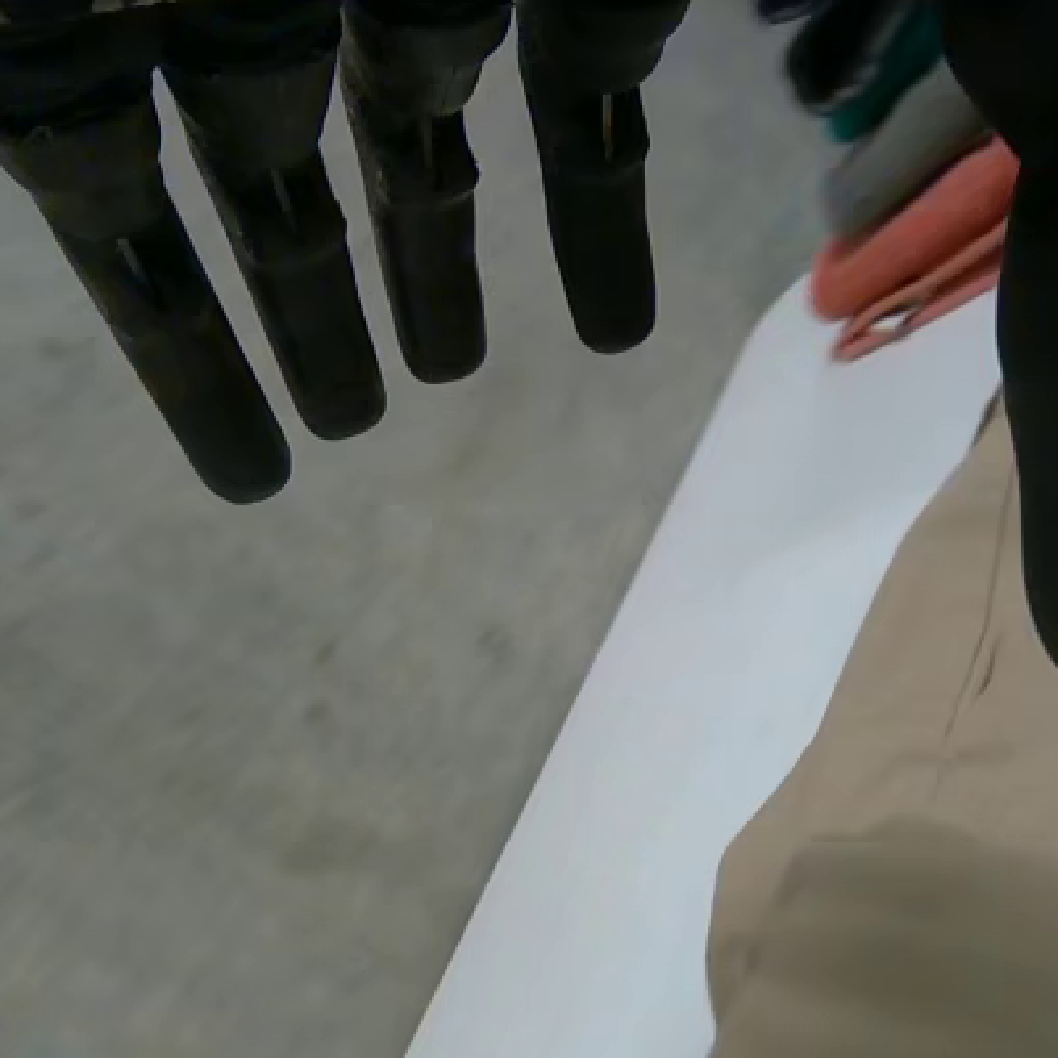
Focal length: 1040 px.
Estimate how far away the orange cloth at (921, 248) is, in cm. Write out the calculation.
Real size ~ 6.2 cm
Endpoints: (899, 214), (957, 305)
Size in the image = sqrt((957 - 899)**2 + (305 - 214)**2) = 108 px
Depth = focal length * real size / size in the image = 1040 * 6.2 / 108 = 59.7 cm
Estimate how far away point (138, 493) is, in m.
0.624
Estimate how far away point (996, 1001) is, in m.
0.295
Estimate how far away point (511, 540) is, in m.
0.755
